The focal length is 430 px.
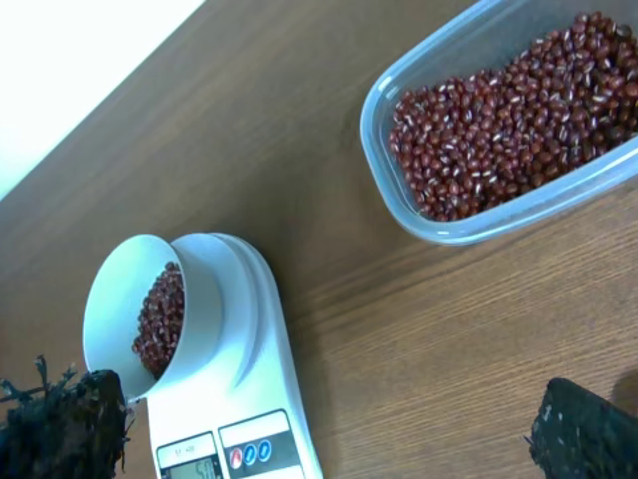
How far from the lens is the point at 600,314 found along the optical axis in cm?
23.0

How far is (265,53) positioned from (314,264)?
0.231 metres

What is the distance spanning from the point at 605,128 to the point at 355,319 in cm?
19.4

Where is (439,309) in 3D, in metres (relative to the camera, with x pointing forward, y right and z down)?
(0.281, 0.079, 0.046)

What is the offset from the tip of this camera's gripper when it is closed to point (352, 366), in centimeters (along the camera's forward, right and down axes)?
(21.2, 2.1, 5.6)

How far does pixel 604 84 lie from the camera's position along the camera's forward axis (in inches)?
8.67

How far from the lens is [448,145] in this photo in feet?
0.808

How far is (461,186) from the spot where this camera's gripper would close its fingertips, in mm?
177

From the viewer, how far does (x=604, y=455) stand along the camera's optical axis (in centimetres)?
7.2

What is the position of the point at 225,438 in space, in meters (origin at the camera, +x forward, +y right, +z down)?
(0.329, -0.070, 0.151)

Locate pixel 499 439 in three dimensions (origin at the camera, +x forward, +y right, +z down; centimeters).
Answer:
(24.5, 10.5, 11.6)

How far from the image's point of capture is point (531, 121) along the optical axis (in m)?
0.235

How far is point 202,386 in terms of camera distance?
332mm

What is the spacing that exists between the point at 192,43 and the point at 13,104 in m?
0.260

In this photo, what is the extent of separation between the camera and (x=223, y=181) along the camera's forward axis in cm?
42.5

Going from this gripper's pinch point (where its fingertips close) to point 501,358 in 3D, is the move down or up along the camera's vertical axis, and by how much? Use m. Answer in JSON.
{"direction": "down", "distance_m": 0.037}

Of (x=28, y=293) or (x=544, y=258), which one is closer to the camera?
(x=544, y=258)

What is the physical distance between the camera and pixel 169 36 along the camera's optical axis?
1.774 feet

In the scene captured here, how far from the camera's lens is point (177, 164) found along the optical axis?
47.4cm

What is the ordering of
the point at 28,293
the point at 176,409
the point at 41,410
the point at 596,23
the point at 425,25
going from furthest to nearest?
the point at 28,293 → the point at 176,409 → the point at 425,25 → the point at 596,23 → the point at 41,410

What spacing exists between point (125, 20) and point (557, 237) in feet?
1.705

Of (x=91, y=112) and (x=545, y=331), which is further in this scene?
(x=91, y=112)

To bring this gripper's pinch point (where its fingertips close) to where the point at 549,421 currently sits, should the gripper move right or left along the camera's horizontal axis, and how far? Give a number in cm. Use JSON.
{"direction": "right", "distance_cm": 4.6}

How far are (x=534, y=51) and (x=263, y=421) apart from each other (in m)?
0.300

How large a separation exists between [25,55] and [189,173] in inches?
10.35

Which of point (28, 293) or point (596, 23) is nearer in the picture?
point (596, 23)

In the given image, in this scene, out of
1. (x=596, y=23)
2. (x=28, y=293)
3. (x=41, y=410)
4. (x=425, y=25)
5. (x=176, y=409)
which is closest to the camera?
(x=41, y=410)
